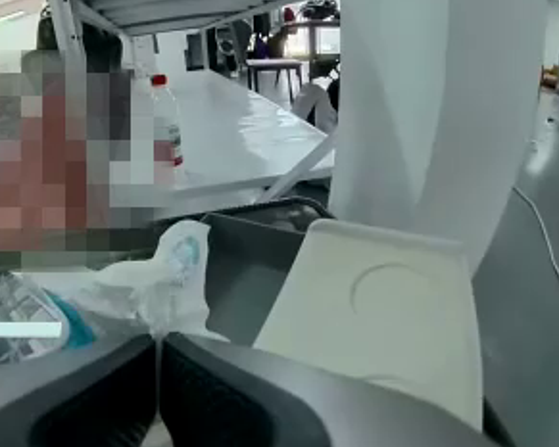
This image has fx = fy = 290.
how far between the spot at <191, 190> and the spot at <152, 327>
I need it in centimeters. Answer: approximately 50.0 cm
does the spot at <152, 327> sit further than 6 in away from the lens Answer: no
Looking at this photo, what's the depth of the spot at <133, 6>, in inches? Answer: approximately 23.2 in
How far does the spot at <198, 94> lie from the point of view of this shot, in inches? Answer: approximately 50.4 in
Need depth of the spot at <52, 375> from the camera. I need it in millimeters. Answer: approximately 58 mm
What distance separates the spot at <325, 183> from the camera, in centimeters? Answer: approximately 69.5 cm
